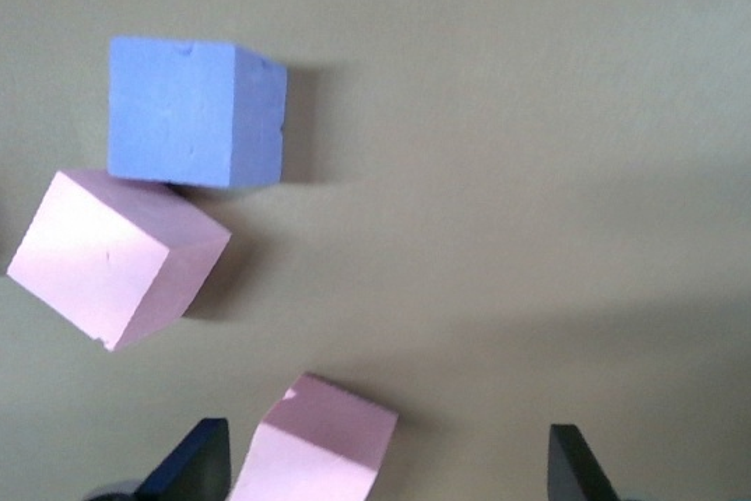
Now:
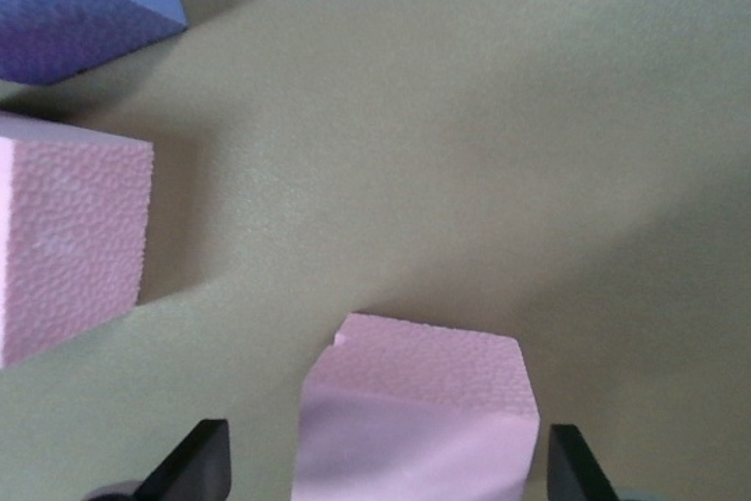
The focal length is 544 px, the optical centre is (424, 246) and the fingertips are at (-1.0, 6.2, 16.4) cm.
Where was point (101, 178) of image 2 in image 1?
[197, 258]
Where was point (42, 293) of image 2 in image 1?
[144, 315]
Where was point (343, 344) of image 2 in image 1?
[289, 398]
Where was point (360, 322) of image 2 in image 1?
[305, 382]
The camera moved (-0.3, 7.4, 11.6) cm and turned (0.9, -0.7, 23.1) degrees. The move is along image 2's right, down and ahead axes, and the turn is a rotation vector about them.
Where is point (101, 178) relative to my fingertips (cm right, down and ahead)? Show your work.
Match in image 1: (197, 258)
Lens distortion: small
Corrected for the turn = (197, 258) rotated by (-0.9, 0.7, -23.1) degrees = (229, 353)
Shift in y = 353 − 178 = 175 px
Pixels from centre = 353 − 246 = 107 px
Depth = (focal length × move down − pixels from centre × move ahead) ÷ shift = (544 × 7.4 − 107 × 11.6) ÷ 175 = (4025.6 − 1241.2) ÷ 175 = 2784.4 ÷ 175 = 15.9 cm
Right of the camera = (x − centre x) × depth ÷ focal length = (101 − 424) × 15.9 ÷ 544 = -9.4 cm
Down from the camera = (y − centre y) × depth ÷ focal length = (178 − 246) × 15.9 ÷ 544 = -2.0 cm
Offset = (right, down, depth) − fingertips = (-9.4, -2.0, 15.9) − (-1.0, 6.2, 16.4) = (-8.4, -8.2, -0.5) cm
Would closing now pinch that exact spot? no
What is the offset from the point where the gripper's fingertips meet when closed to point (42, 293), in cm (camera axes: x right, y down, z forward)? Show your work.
Match in image 1: (144, 315)
Lens distortion: small
Corrected for the turn = (144, 315) rotated by (-0.9, 0.7, -23.1) degrees = (202, 426)
Shift in x = 202 − 42 = 160 px
Pixels from centre = 202 − 424 = -222 px
Depth = (focal length × move right − pixels from centre × move ahead) ÷ shift = (544 × (-0.3) − (-222) × 11.6) ÷ 160 = (-163.2 − (-2575.2)) ÷ 160 = 2412 ÷ 160 = 15.1 cm
Right of the camera = (x − centre x) × depth ÷ focal length = (42 − 424) × 15.1 ÷ 544 = -10.6 cm
Down from the camera = (y − centre y) × depth ÷ focal length = (293 − 246) × 15.1 ÷ 544 = 1.3 cm
Offset = (right, down, depth) − fingertips = (-10.6, 1.3, 15.1) − (-1.0, 6.2, 16.4) = (-9.6, -4.9, -1.3) cm
Would closing now pinch that exact spot? no
